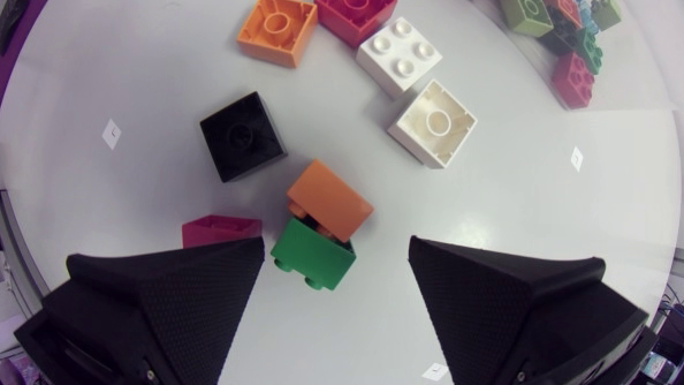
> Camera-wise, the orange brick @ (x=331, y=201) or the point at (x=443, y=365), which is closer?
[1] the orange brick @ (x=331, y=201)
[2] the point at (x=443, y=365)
1
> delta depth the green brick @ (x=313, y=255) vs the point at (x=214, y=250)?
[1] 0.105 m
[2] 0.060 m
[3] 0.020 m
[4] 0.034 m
4
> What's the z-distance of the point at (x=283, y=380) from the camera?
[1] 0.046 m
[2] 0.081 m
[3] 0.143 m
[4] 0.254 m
3
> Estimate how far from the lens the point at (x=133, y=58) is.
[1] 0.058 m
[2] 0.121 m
2
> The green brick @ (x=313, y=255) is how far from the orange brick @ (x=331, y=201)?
0.023 m
